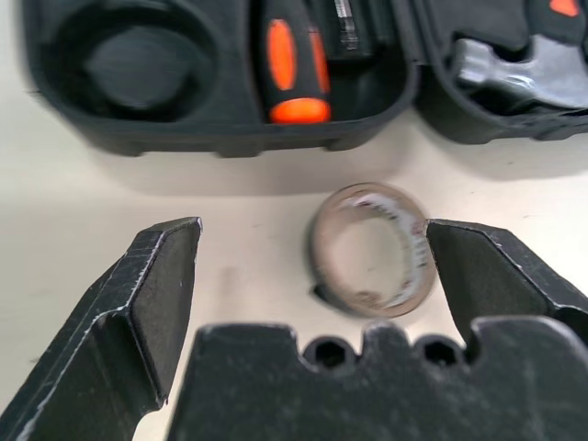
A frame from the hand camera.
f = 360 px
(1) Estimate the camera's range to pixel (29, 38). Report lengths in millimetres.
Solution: 115
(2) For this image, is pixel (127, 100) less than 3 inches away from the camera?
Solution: no
